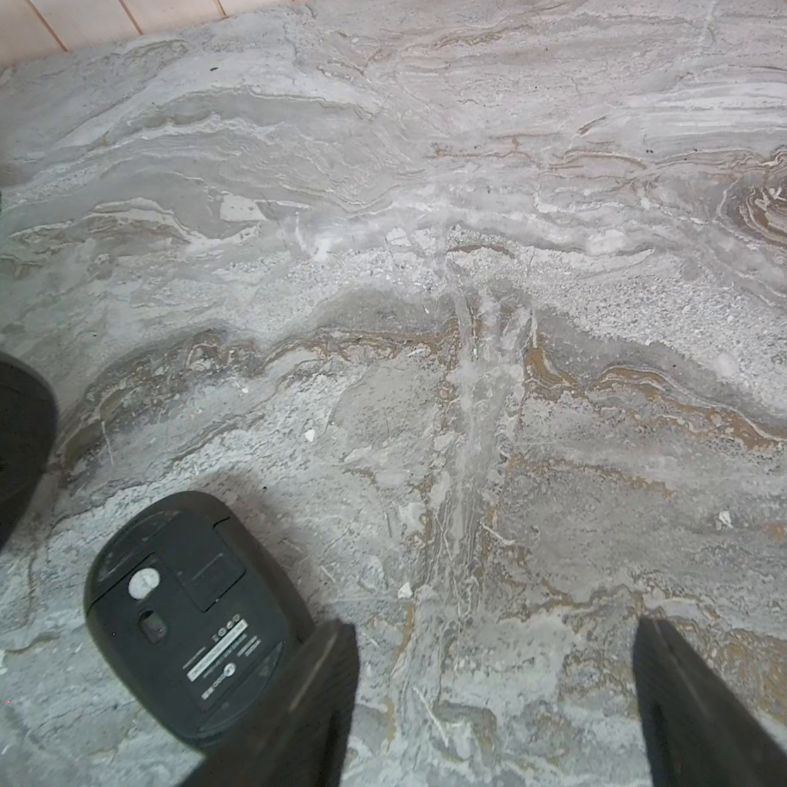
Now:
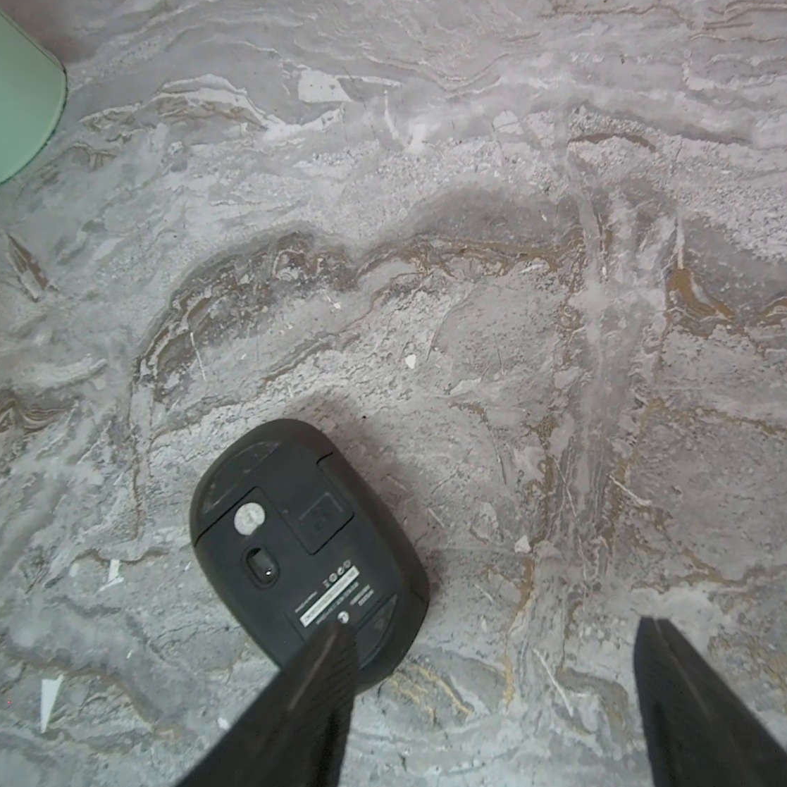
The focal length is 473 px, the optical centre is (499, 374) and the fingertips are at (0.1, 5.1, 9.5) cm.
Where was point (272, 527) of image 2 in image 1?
[166, 590]
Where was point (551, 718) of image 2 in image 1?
[428, 751]
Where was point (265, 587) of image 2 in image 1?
[154, 648]
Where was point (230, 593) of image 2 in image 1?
[119, 659]
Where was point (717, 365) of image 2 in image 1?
[565, 423]
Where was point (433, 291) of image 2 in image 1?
[332, 374]
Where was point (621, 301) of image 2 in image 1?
[488, 376]
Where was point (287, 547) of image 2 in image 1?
[178, 607]
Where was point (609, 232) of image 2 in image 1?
[478, 321]
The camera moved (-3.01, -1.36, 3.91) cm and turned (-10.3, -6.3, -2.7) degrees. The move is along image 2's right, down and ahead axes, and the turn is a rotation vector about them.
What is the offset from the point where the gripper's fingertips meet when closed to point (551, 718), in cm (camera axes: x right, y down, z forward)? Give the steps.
In image 1: (428, 751)
Lens distortion: small
Without the rotation = (428, 751) rotated by (10.3, 6.3, 2.7) degrees = (472, 623)
Disparity in y = 623 - 718 = -95 px
Pixels from centre = 623 - 374 = 249 px
Depth = (focal length * move down - pixels from centre * move ahead) / disparity = (473 * (-1.36) - 249 * 3.91) / (-95) = (-643.28 - 973.59) / (-95) = -1616.87 / (-95) = 17.0 cm
Right of the camera ~ 1.9 cm
Down from the camera ~ 11.5 cm
Offset = (right, down, depth) - fingertips = (1.9, 11.5, 17.0) - (0.1, 5.1, 9.5) = (1.8, 6.4, 7.5) cm
Between the fingers? no
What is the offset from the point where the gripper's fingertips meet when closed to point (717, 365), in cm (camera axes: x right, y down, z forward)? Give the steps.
In image 1: (565, 423)
Lens distortion: small
Without the rotation = (565, 423) rotated by (10.3, 6.3, 2.7) degrees = (618, 342)
Disparity in x = 618 - 717 = -99 px
Pixels from centre = 618 - 499 = 119 px
Depth = (focal length * move right - pixels from centre * move ahead) / disparity = (473 * (-3.01) - 119 * 3.91) / (-99) = (-1423.73 - 465.29) / (-99) = -1889.02 / (-99) = 19.1 cm
Right of the camera = (x - centre x) * depth / focal length = (717 - 499) * 19.1 / 473 = 8.8 cm
Down from the camera = (y - centre y) * depth / focal length = (365 - 374) * 19.1 / 473 = -0.4 cm
Offset = (right, down, depth) - fingertips = (8.8, -0.4, 19.1) - (0.1, 5.1, 9.5) = (8.7, -5.5, 9.6) cm
Between the fingers? no
